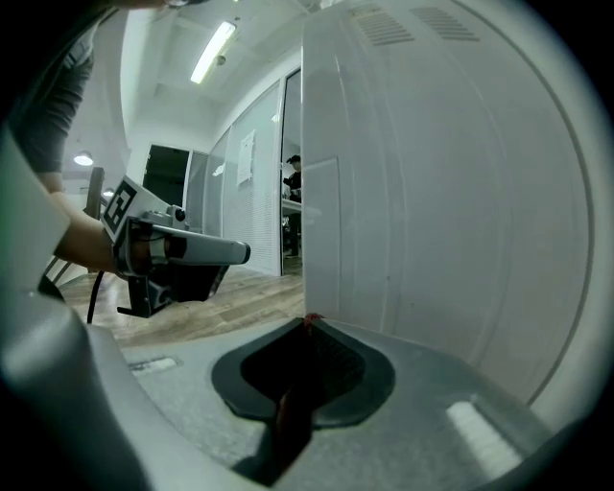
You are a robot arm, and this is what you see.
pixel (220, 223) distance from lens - 2.02 meters
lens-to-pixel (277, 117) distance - 1.20 meters
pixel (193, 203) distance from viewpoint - 2.52 meters
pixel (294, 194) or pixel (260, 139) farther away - Pixel (294, 194)
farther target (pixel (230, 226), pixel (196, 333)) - Pixel (230, 226)
